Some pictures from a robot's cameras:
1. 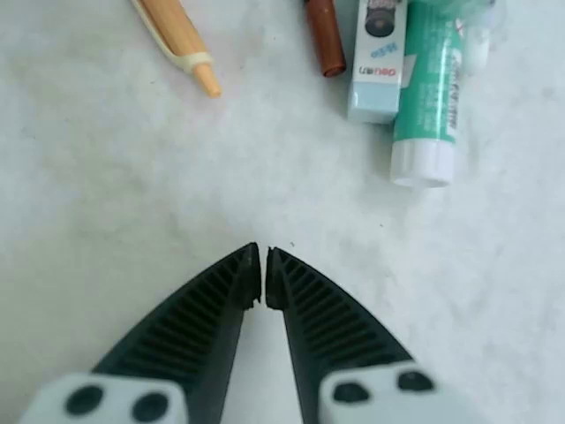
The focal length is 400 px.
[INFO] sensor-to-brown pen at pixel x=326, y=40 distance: 0.131 m.
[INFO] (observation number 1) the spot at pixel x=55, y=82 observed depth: 0.138 m.
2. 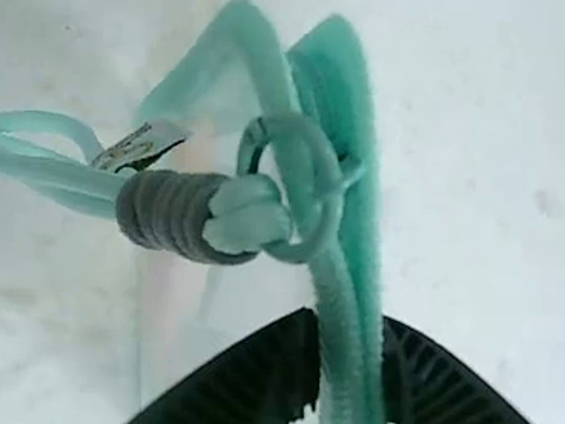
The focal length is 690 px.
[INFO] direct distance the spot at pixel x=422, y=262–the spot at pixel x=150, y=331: 0.128 m.
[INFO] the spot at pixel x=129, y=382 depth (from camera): 0.284 m.
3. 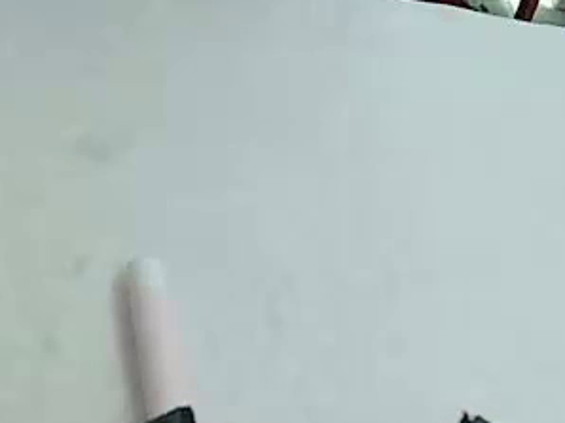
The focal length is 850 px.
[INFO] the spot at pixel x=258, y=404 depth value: 0.246 m.
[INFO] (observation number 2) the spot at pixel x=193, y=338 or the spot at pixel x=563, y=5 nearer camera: The spot at pixel x=193, y=338.
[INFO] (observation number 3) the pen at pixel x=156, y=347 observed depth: 0.244 m.
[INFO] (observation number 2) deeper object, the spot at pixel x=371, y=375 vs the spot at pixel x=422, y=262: The spot at pixel x=422, y=262.
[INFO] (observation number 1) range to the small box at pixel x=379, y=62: 0.121 m.
